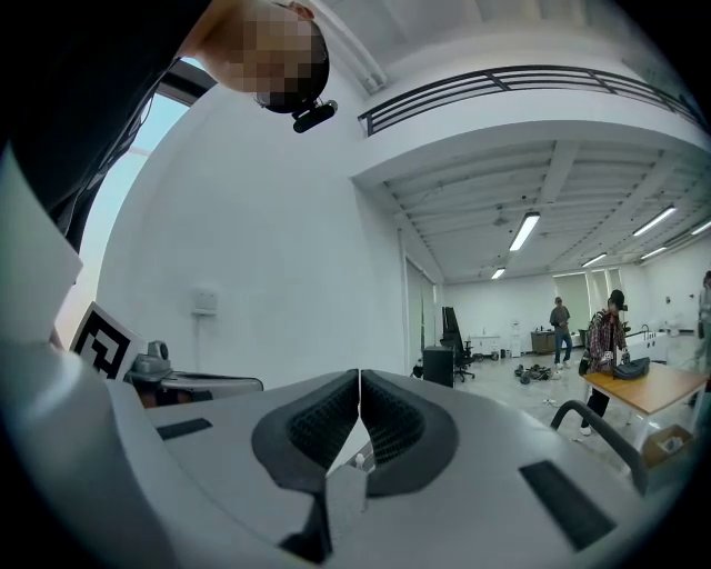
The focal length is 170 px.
Input: Are the camera and point column 279, row 210 separated by more than 30 cm? Yes or no?
Output: yes
Input: What is the direct line distance between point column 440, row 159 and point column 343, row 136?
Output: roughly 93 cm
Input: Which one is closer to the lens, point column 410, row 245 or point column 343, row 136, in this image?
Output: Point column 343, row 136 is nearer the lens.
Input: How far does the camera sit from point column 453, row 243?
Output: It's 290 cm away.
Input: Depth-wise, point column 408, row 269 or point column 364, row 230: which comes first?
Output: Point column 364, row 230 is nearer the lens.
Input: Depth to point column 440, row 159, please.
Output: It's about 103 cm away.
Input: Kindly provide the distance between point column 408, row 269 and point column 364, row 230.
Output: roughly 173 cm
